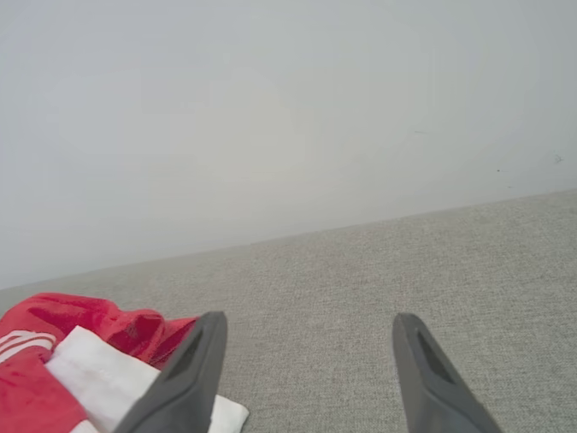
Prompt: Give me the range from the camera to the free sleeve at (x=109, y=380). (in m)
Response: 0.19

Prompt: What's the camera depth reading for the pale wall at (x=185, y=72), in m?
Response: 0.50

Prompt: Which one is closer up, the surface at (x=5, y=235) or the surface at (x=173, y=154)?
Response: surface at (x=173, y=154)

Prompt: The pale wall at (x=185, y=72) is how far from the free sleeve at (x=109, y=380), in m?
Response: 0.39

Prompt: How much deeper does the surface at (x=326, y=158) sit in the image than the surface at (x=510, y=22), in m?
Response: 0.09

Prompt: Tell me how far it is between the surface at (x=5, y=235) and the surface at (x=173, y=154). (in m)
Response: 0.32

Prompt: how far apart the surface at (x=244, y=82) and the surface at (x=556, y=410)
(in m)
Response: 0.43

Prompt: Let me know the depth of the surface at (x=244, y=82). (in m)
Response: 0.49

